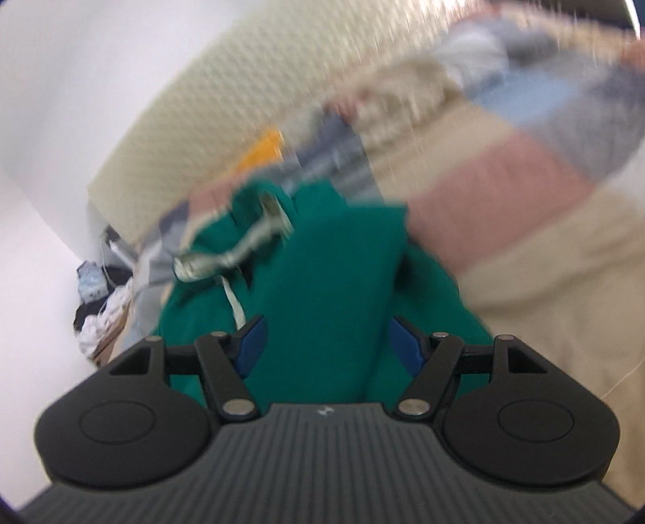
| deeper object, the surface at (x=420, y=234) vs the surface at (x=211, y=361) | The surface at (x=420, y=234) |
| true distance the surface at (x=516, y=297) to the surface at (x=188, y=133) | 106.7 centimetres |
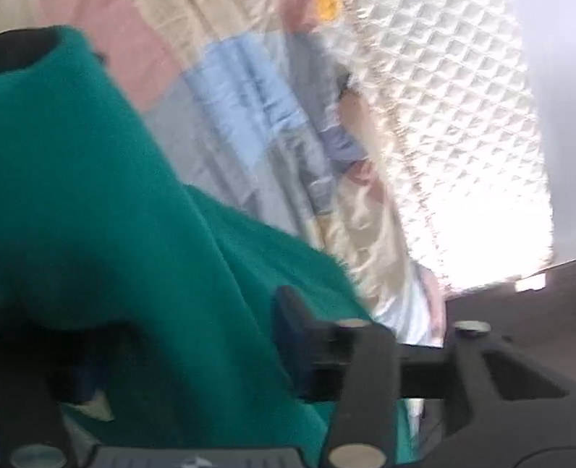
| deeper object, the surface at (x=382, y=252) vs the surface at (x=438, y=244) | The surface at (x=438, y=244) |
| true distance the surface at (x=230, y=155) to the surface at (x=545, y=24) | 103.1 centimetres |
